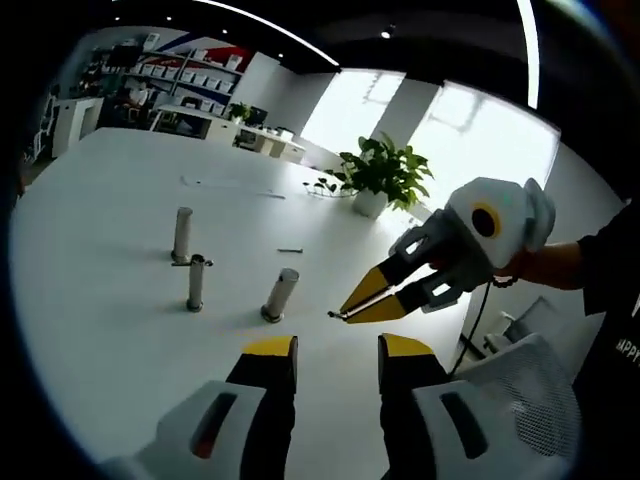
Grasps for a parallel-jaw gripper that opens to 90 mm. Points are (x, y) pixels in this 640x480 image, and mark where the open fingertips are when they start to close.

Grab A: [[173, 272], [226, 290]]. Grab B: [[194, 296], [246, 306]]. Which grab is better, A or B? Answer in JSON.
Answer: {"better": "A", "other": "finger_hits_object"}

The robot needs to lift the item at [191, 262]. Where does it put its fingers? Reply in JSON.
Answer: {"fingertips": [[175, 279], [221, 291]]}

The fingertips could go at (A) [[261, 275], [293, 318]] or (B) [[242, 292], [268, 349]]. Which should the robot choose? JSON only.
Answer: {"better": "A", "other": "misses"}

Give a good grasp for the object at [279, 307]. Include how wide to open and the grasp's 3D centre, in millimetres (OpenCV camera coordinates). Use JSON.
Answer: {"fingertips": [[262, 289], [296, 301]], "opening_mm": 38, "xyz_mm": [-55, 54, 211]}

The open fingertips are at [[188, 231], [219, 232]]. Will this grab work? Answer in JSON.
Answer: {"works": false, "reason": "finger_hits_object"}

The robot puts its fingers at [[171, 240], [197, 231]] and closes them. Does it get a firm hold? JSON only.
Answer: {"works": true}

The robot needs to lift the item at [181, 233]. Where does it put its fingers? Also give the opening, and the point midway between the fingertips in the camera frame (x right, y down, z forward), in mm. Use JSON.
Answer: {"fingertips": [[175, 220], [189, 248]], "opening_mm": 59, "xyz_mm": [-177, -12, 202]}

